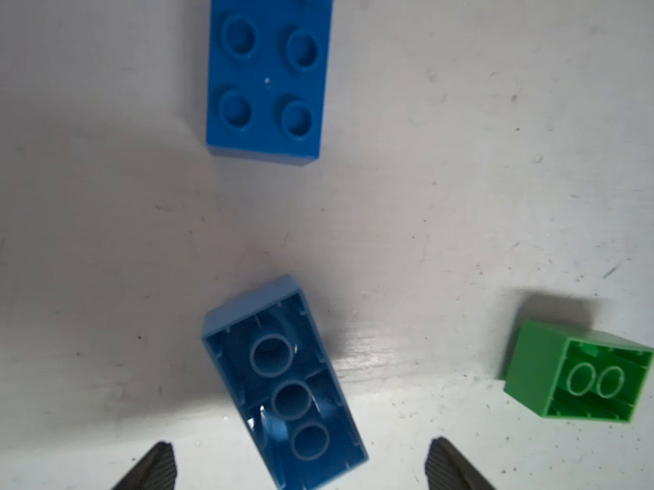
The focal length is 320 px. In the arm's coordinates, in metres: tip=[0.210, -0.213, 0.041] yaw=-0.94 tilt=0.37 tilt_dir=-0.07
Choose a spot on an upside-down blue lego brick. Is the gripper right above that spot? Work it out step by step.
Upside-down blue lego brick: at (283, 388)
Where the gripper would land: (289, 430)
Offset right in the picture: about -0.001 m
Offset up in the picture: about 0.012 m
Picture right, in the arm's axes = (cos(yaw), sin(yaw)) = (cos(-0.94), sin(-0.94)) = (0.590, -0.808)
Picture up, in the arm's axes = (-sin(yaw), cos(yaw)) = (0.808, 0.590)
Move = offset right * picture right + offset up * picture up = -0.001 * (0.590, -0.808) + 0.012 * (0.808, 0.590) = (0.009, 0.008) m
Target = tip + move = (0.210, -0.213) + (0.009, 0.008) = (0.219, -0.205) m
Length of the move = sqrt(0.009^2 + 0.008^2) = 0.012 m
Lined up (within 0.02 m)? 0.012 < 0.02, so yes
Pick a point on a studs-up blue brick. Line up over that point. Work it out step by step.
Studs-up blue brick: at (266, 79)
Where the gripper would land: (289, 430)
Offset right in the picture: about -0.005 m
Offset up in the picture: about 0.100 m
Picture right, in the arm's axes = (cos(yaw), sin(yaw)) = (cos(-0.94), sin(-0.94)) = (0.590, -0.808)
Picture up, in the arm's axes = (-sin(yaw), cos(yaw)) = (0.808, 0.590)
Move = offset right * picture right + offset up * picture up = -0.005 * (0.590, -0.808) + 0.100 * (0.808, 0.590) = (0.078, 0.063) m
Target = tip + move = (0.210, -0.213) + (0.078, 0.063) = (0.288, -0.150) m
Length of the move = sqrt(0.078^2 + 0.063^2) = 0.100 m
Lined up to begin with (within 0.02 m)? 0.100 >= 0.02, so no
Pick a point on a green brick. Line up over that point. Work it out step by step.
Green brick: at (571, 374)
Where the gripper would land: (289, 430)
Offset right in the picture: about 0.112 m
Offset up in the picture: about 0.007 m
Picture right, in the arm's axes = (cos(yaw), sin(yaw)) = (cos(-0.94), sin(-0.94)) = (0.590, -0.808)
Picture up, in the arm's axes = (-sin(yaw), cos(yaw)) = (0.808, 0.590)
Move = offset right * picture right + offset up * picture up = 0.112 * (0.590, -0.808) + 0.007 * (0.808, 0.590) = (0.072, -0.086) m
Target = tip + move = (0.210, -0.213) + (0.072, -0.086) = (0.282, -0.299) m
Length of the move = sqrt(0.072^2 + (-0.086)^2) = 0.112 m
Lined up to begin with (within 0.02 m)? 0.112 >= 0.02, so no
